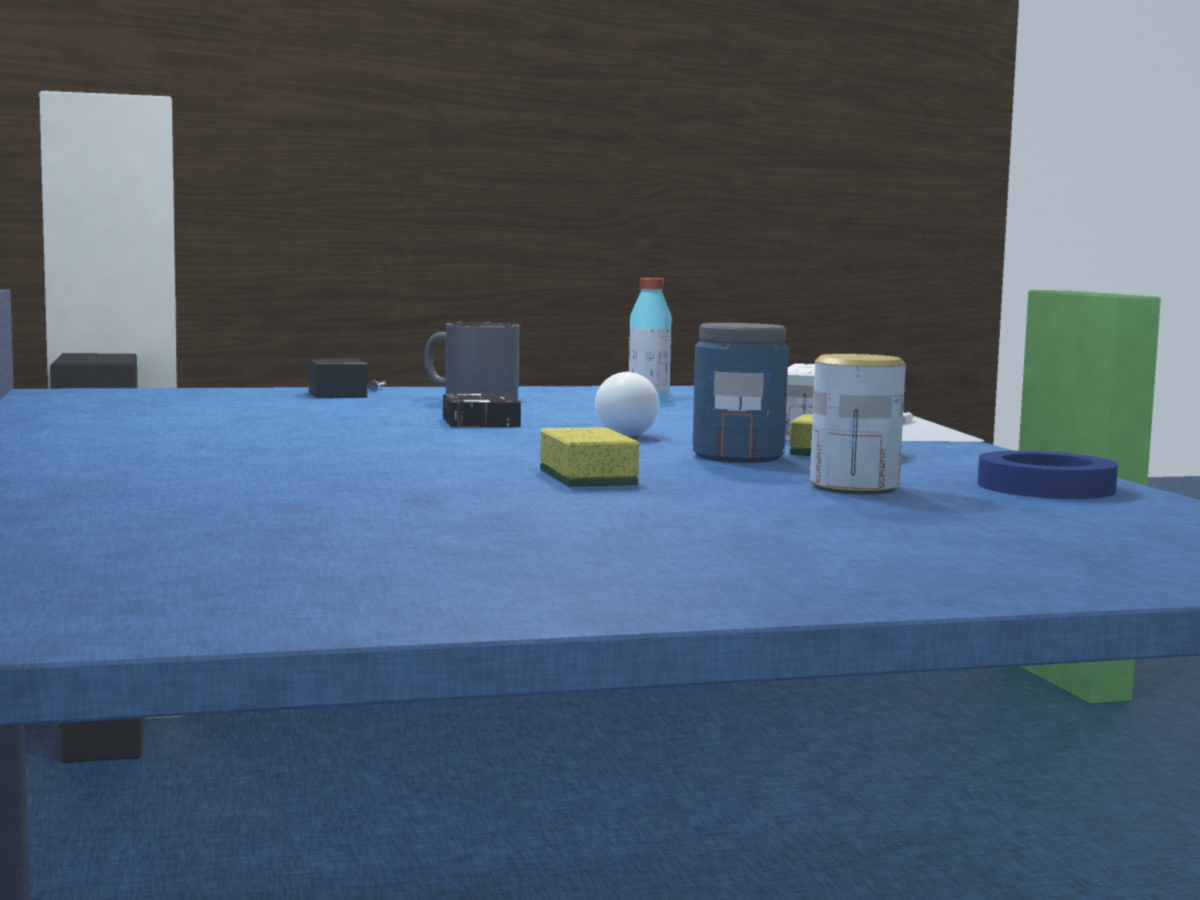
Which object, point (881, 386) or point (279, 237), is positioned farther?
point (279, 237)

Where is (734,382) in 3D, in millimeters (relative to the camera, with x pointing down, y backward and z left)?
(-62, -1392, -123)

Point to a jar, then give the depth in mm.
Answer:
(740, 392), 1392 mm

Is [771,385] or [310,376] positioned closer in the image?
[771,385]

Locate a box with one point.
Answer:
(481,410)

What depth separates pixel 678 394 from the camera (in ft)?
6.614

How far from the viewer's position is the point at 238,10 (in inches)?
175.68

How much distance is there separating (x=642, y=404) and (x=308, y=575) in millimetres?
679

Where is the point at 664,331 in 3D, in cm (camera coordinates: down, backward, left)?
(-14.8, -189.5, -8.0)

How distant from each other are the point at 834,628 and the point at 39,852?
2.158 meters

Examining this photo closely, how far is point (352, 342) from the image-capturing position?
4.832 m

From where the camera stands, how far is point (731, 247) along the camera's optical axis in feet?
19.038

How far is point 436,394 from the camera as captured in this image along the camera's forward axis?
1.950m

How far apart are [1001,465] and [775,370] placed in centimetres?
23.5

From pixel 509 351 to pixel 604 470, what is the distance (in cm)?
59.9

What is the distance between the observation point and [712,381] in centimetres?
140.2

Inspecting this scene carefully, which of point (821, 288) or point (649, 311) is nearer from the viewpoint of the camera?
point (649, 311)

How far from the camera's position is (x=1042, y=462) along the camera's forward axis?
1335 mm

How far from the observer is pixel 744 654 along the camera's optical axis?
80.5 centimetres
